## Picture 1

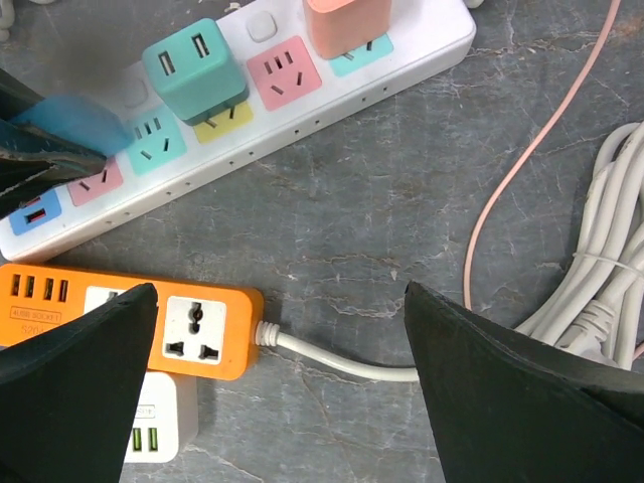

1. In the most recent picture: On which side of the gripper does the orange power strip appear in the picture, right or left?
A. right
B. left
B. left
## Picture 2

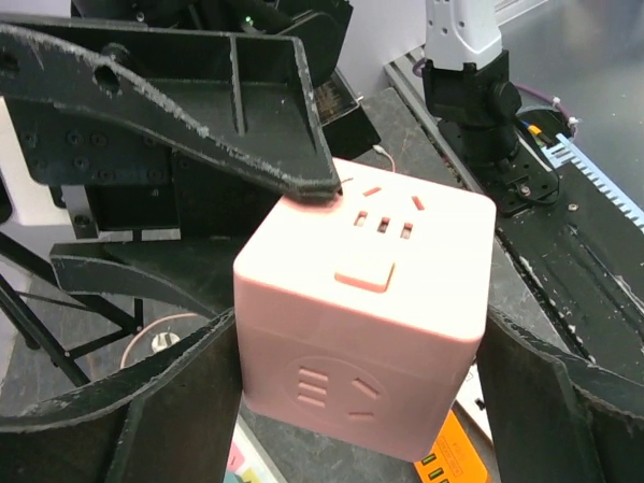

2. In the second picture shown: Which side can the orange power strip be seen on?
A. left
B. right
B. right
